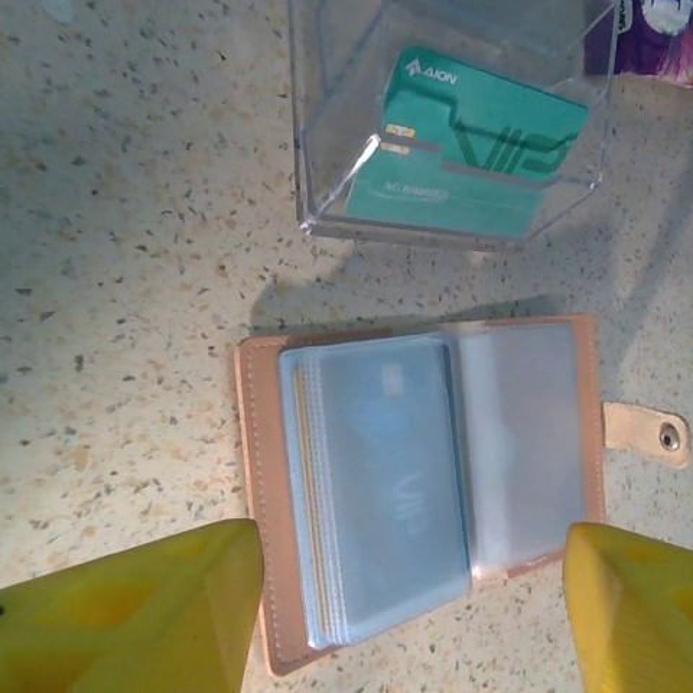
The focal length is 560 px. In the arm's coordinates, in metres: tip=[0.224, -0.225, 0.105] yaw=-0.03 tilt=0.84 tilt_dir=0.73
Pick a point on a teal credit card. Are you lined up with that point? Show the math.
Teal credit card: at (477, 143)
Where the gripper would land if it went straight down: (214, 478)
Offset right in the image ~ 0.075 m
Offset up in the image ~ 0.110 m
Image right, in the arm's axes = (cos(yaw), sin(yaw)) = (cos(-0.03), sin(-0.03)) = (1.000, -0.030)
Image up, in the arm's axes = (-sin(yaw), cos(yaw)) = (0.030, 1.000)
Move = offset right * image right + offset up * image up = 0.075 * (1.000, -0.030) + 0.110 * (0.030, 1.000) = (0.078, 0.108) m
Target = tip + move = (0.224, -0.225) + (0.078, 0.108) = (0.302, -0.117) m
Distance to move = sqrt(0.078**2 + 0.108**2) = 0.133 m
Lined up (within 0.02 m)? 0.133 >= 0.02, so no
